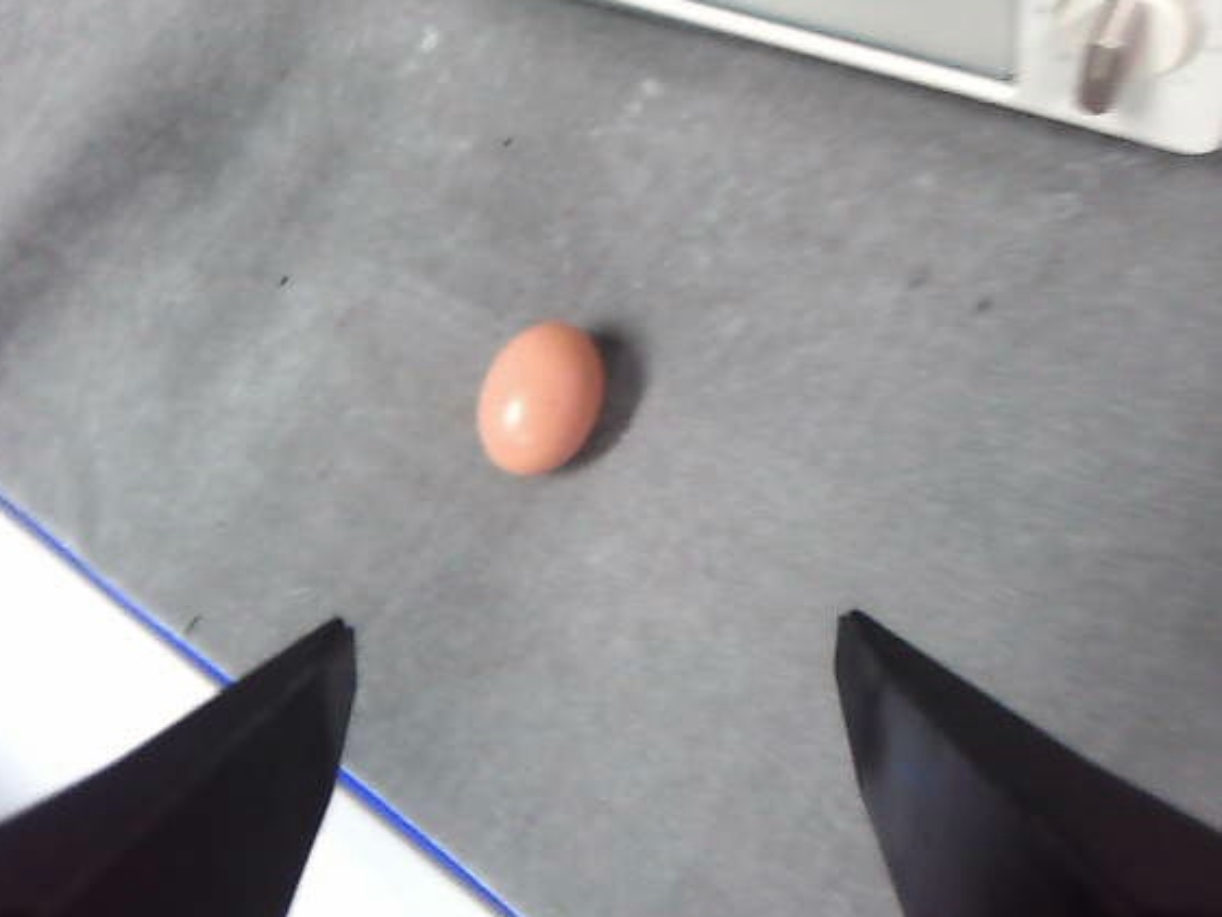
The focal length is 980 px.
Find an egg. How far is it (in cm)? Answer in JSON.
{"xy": [545, 382], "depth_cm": 34.5}
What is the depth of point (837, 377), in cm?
34.9
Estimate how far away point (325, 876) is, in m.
0.349
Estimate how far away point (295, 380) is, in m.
0.430
